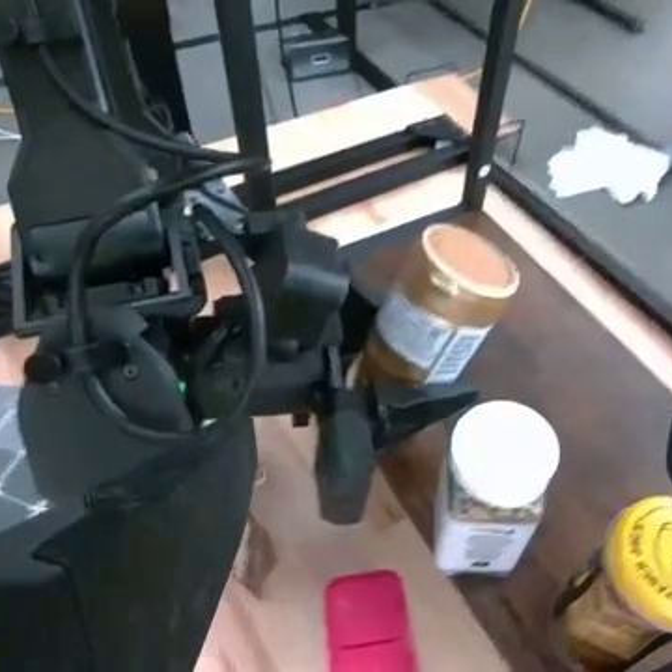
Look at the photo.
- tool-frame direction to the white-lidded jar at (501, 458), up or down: down
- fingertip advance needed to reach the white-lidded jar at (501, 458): 0.126 m
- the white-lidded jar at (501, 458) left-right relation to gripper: right
